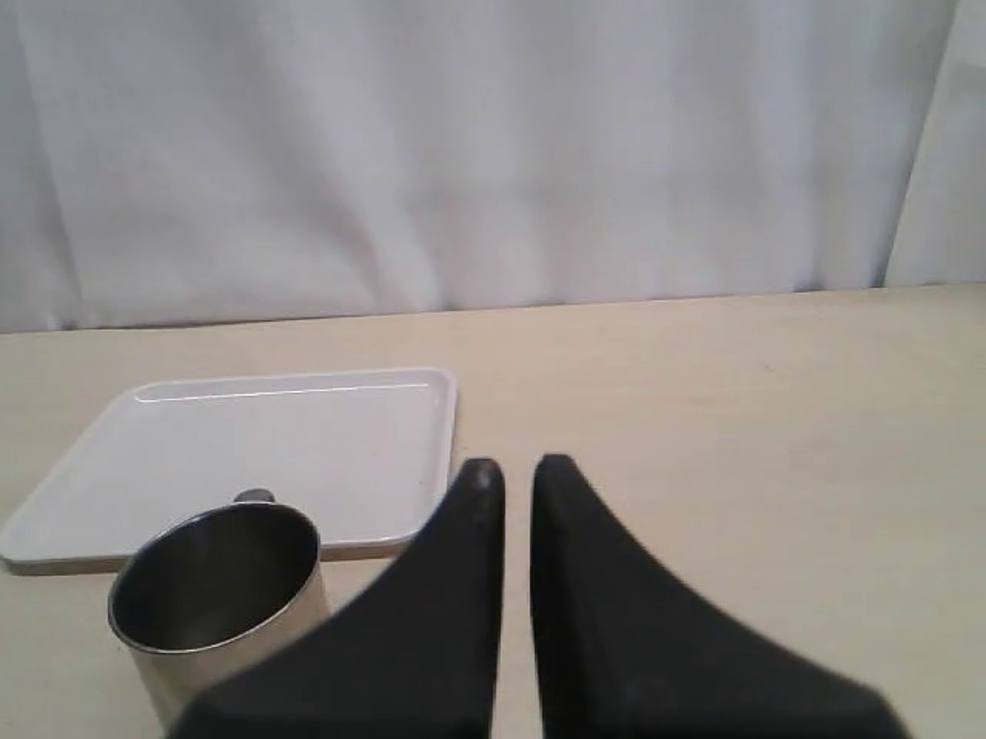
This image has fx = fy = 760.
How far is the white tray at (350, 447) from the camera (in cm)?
52.6
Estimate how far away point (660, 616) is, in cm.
7.1
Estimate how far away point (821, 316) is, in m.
0.681
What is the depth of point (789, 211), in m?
0.686
